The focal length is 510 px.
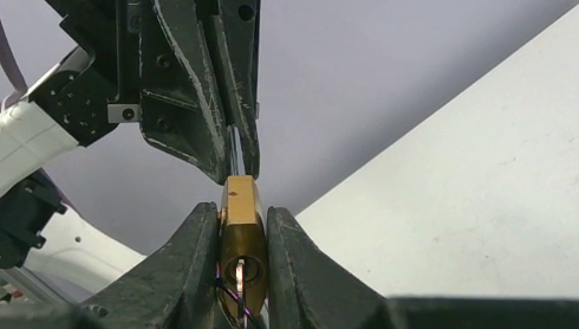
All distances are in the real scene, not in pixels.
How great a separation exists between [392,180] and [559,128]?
0.770 feet

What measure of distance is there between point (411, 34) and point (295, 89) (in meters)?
0.21

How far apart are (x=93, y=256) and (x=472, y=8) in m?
0.71

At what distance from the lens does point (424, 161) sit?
0.80m

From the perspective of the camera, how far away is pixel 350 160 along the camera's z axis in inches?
36.04

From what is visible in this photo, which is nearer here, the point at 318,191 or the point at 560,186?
the point at 560,186

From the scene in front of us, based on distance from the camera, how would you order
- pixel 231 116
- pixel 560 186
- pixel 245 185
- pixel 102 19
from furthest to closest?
pixel 560 186 → pixel 102 19 → pixel 231 116 → pixel 245 185

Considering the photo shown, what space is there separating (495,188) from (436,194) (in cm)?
8.0

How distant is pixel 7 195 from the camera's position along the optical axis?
488 millimetres

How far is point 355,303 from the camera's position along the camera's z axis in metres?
0.08

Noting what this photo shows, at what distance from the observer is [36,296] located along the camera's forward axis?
32.14 inches

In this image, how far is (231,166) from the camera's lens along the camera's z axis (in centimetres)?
18.8

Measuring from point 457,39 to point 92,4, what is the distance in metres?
0.72

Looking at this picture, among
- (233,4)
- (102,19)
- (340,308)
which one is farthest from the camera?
(102,19)

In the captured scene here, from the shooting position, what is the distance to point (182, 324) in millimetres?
65

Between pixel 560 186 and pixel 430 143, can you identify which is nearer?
pixel 560 186

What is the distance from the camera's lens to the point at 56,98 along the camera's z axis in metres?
0.36

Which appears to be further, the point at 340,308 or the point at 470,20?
the point at 470,20

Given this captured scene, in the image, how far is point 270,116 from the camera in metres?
0.83

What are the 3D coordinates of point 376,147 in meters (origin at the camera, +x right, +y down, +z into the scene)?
(0.152, -0.031, 0.922)

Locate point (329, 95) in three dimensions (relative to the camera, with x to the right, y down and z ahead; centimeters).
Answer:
(6.4, -11.4, 85.1)

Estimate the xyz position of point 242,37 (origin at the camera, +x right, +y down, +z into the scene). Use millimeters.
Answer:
(-21, -56, 222)

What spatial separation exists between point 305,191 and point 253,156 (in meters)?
0.72
